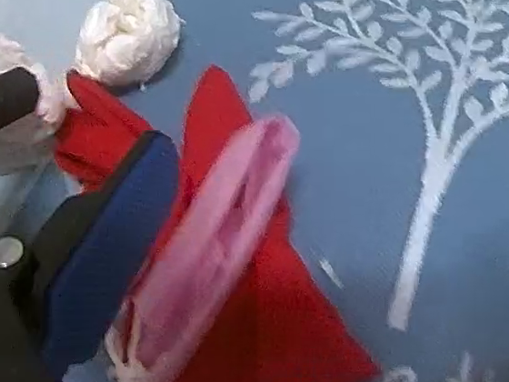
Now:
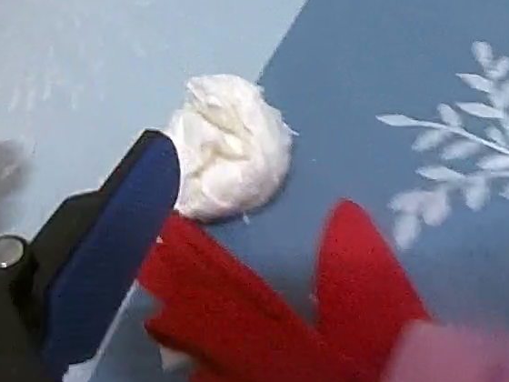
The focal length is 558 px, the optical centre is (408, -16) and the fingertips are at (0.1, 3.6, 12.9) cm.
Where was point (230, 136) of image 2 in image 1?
[129, 16]
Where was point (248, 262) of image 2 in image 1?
[141, 116]
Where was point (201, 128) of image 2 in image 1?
[108, 9]
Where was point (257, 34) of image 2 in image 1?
out of view
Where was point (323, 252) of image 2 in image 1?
[192, 104]
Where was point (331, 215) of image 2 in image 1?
[201, 77]
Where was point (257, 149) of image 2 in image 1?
[148, 22]
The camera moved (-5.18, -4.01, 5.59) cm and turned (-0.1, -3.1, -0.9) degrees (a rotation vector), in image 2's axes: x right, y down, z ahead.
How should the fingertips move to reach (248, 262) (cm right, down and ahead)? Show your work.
In image 1: (141, 116)
Lens distortion: too large to triangulate
Estimated depth ≈ 17.4 cm
Right of the camera ≈ -5.7 cm
Down from the camera ≈ 9.8 cm
From the fingertips = (right, down, depth) - fingertips = (-5.7, 9.8, 17.4) - (0.1, 3.6, 12.9) = (-5.8, 6.2, 4.5) cm
Between the fingers? no
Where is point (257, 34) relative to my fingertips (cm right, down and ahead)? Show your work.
In image 1: out of view, so can't triangulate
Estimated depth ≈ 27.0 cm
Right of the camera ≈ -7.5 cm
Down from the camera ≈ 2.4 cm
From the fingertips = (right, down, depth) - fingertips = (-7.5, 2.4, 27.0) - (0.1, 3.6, 12.9) = (-7.6, -1.2, 14.1) cm
Between the fingers? no
